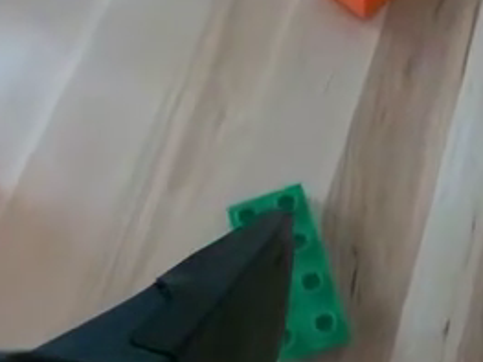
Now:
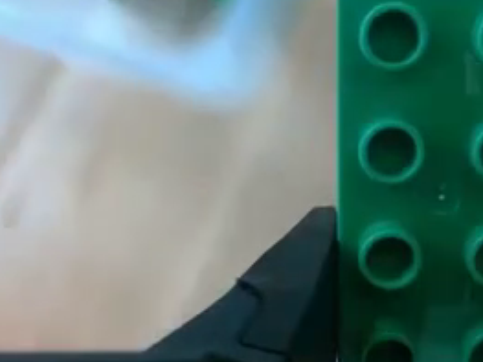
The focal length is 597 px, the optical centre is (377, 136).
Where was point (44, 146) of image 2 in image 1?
out of view
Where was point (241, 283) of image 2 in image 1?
on the gripper
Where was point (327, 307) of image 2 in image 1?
on the gripper
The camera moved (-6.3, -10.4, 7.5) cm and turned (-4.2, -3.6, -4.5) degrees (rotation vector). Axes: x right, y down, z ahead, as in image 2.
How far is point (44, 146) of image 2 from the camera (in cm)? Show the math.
In image 1: out of view, so can't triangulate
Depth ~ 22.4 cm
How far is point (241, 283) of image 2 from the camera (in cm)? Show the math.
In image 1: it moves with the camera, so can't triangulate
Depth ~ 7.4 cm
